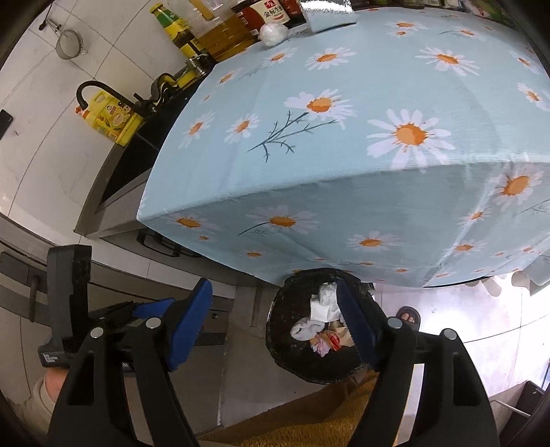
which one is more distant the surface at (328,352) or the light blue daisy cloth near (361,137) Looks like the surface at (328,352).
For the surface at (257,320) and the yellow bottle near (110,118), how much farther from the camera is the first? Around 52.5 centimetres deeper.
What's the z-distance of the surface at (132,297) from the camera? About 62.5 centimetres.
